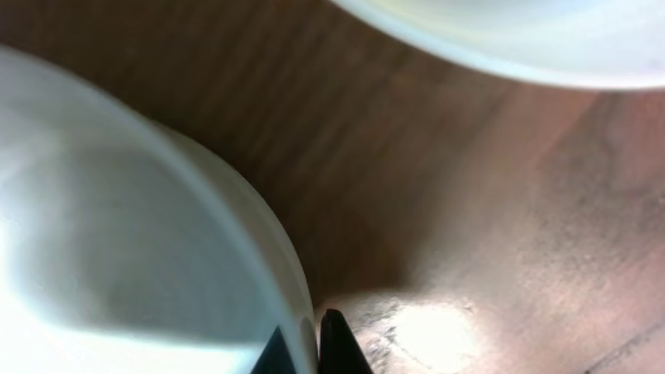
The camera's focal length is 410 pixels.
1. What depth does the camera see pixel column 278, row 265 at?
Roughly 9.5 cm from the viewpoint.
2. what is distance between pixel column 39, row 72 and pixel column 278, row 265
6.9 cm or so.
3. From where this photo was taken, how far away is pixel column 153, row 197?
9.1 cm or so.
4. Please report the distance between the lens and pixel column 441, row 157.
9.5 cm.
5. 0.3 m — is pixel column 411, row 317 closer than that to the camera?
Yes
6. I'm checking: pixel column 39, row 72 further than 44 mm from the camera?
Yes
